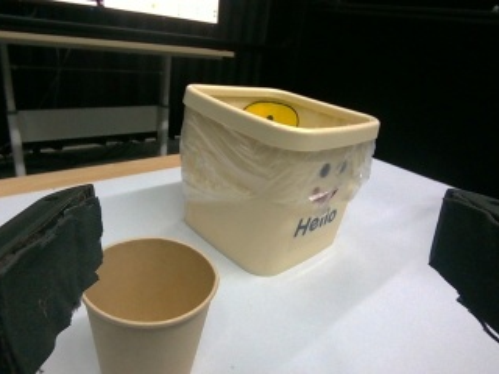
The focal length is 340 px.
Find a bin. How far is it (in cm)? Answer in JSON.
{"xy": [276, 162], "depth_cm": 27.0}
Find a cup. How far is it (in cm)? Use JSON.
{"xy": [147, 299], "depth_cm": 23.1}
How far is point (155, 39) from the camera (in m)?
1.418
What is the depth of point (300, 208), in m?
0.298
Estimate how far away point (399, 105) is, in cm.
89.7
